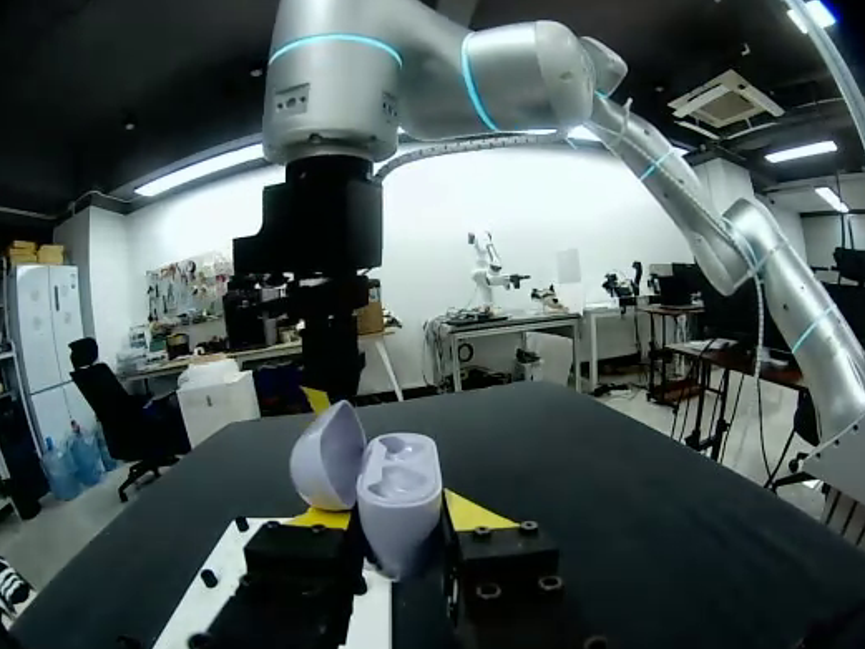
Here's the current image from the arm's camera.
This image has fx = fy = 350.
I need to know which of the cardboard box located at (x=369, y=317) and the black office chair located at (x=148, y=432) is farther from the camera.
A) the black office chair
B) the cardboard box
B)
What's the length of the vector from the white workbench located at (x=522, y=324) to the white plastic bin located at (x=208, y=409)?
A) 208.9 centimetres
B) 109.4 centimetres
A)
